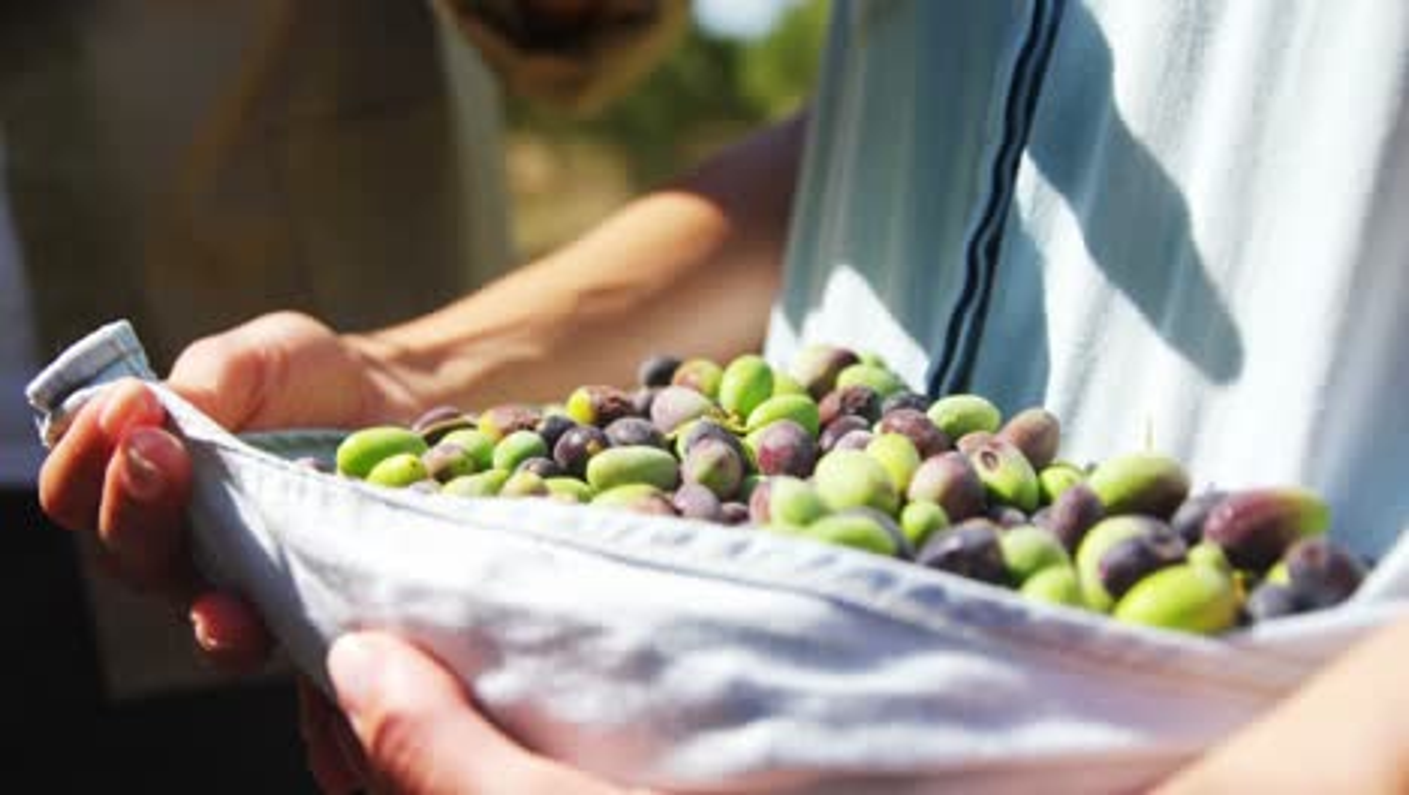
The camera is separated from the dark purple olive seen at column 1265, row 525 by 46.2 centimetres.
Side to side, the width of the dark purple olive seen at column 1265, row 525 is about 1.5 centimetres.
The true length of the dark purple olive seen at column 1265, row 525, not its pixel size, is 2.5 centimetres.
